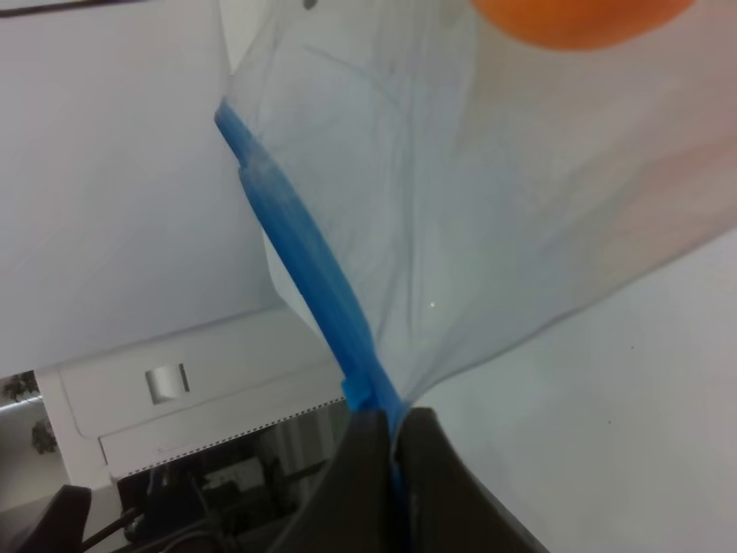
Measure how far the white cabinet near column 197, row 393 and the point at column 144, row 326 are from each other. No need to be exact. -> 368mm
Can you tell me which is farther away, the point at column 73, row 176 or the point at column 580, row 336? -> the point at column 73, row 176
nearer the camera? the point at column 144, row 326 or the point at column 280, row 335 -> the point at column 144, row 326
